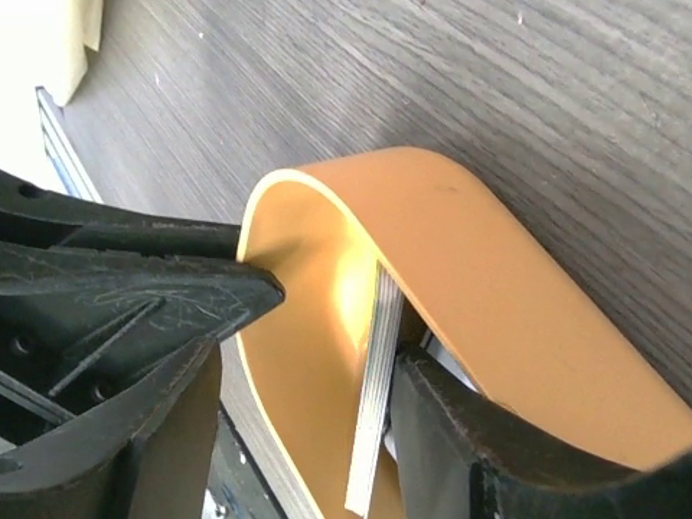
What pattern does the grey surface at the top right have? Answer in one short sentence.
It has a streaky, wood-grain pattern of fine lines.
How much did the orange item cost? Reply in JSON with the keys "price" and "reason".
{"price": null, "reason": "The photo doesn't show what it cost."}
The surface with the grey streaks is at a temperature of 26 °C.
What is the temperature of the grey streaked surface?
26 °C
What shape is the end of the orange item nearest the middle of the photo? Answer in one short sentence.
It is rounded, curving around like a U.
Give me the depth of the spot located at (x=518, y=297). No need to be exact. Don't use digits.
Five inches.
